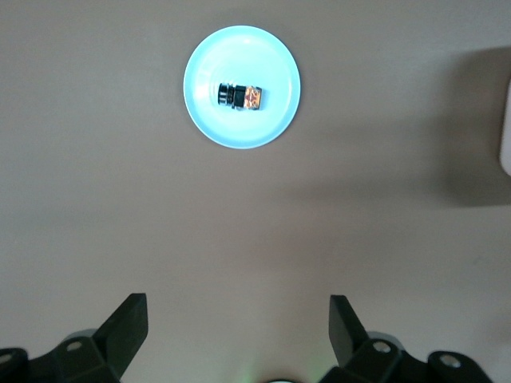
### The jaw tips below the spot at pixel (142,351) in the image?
no

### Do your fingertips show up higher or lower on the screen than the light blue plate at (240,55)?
lower

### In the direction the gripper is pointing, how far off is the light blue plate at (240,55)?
0.347 m

